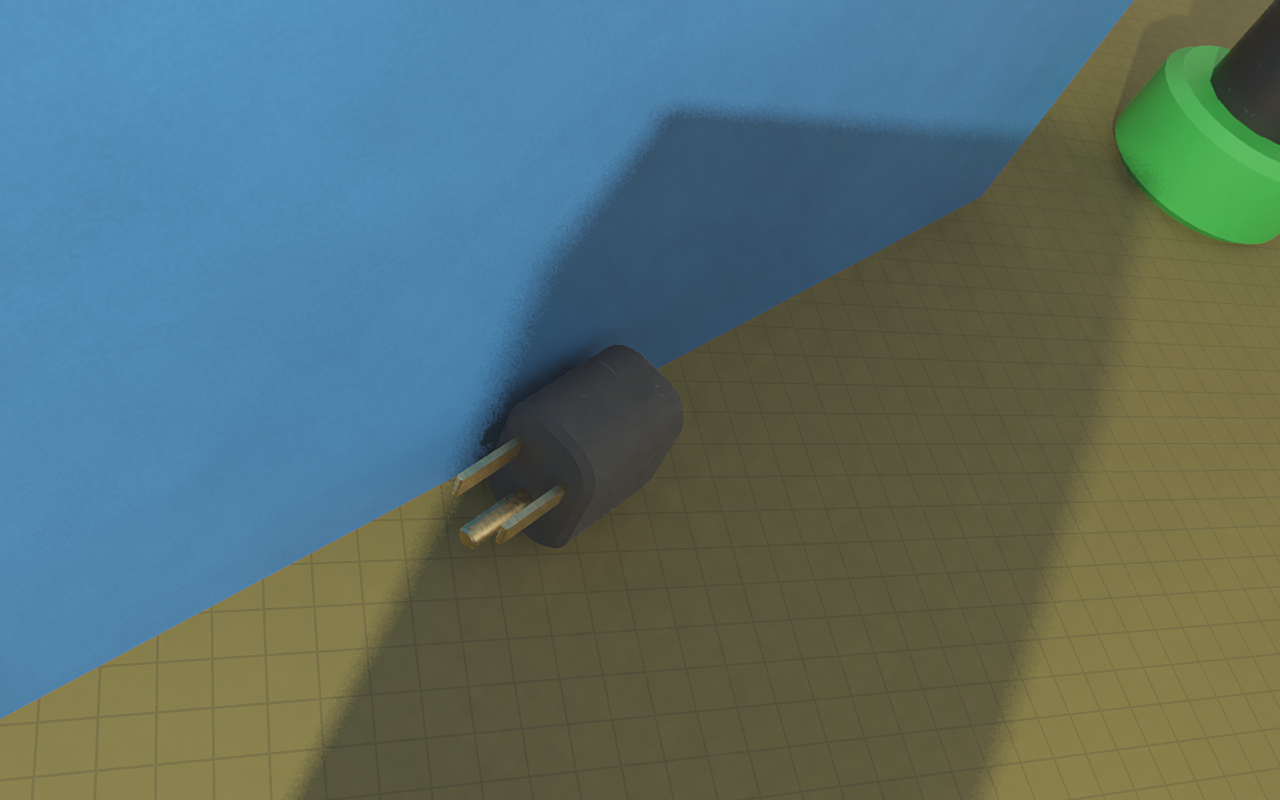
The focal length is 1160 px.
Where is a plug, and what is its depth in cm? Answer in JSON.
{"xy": [575, 450], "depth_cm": 21.7}
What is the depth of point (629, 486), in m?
0.240
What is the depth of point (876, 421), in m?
0.297
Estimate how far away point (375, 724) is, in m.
0.210
